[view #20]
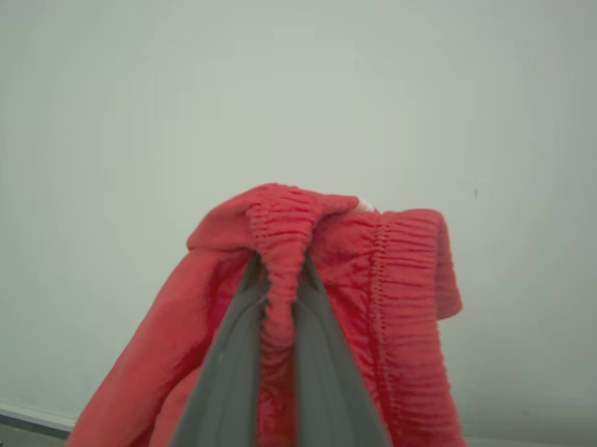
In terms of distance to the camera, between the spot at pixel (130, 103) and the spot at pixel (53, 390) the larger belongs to the spot at pixel (53, 390).
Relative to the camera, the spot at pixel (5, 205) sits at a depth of 0.45 m.
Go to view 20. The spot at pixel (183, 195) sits 0.42 m from the camera.
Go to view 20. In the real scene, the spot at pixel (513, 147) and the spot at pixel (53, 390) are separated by 0.89 m, point to point.
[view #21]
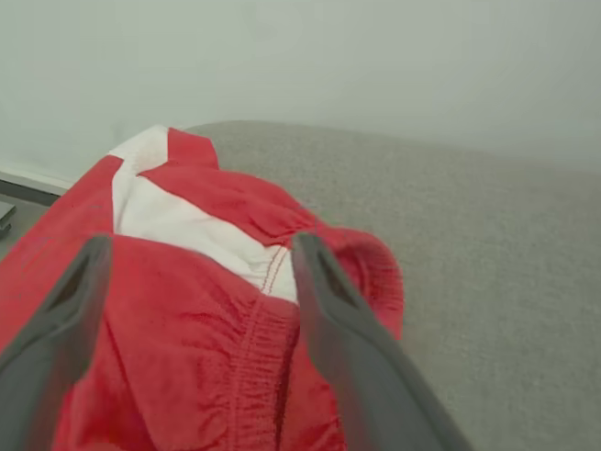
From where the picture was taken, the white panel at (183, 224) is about 0.20 m away.
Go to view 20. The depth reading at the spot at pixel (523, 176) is 0.37 m.
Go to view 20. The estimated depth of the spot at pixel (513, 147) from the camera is 0.37 m.
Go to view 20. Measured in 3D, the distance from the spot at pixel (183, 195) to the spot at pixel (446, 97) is 0.36 m.
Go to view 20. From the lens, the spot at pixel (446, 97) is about 0.36 m away.
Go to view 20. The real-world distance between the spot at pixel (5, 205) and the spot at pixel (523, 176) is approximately 0.76 m.
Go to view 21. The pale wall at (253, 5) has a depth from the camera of 0.44 m.
